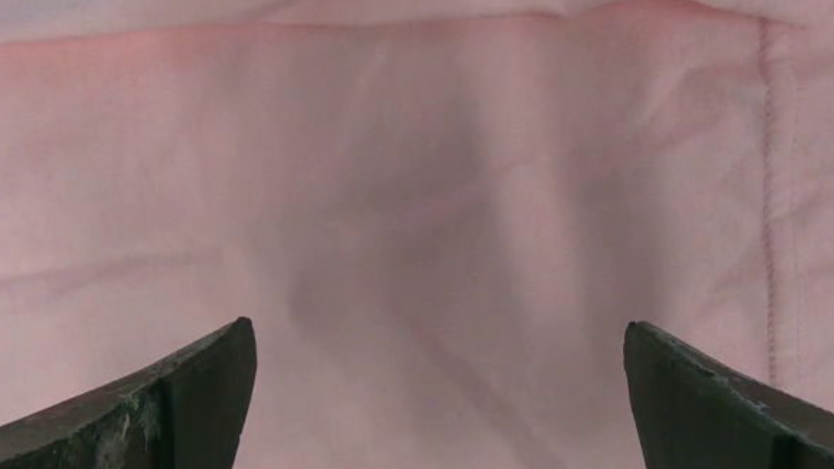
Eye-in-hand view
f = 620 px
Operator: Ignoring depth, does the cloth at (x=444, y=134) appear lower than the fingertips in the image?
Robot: no
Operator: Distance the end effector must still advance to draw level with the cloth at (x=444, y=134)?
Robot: 43 mm
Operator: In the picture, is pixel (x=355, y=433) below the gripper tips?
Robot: yes
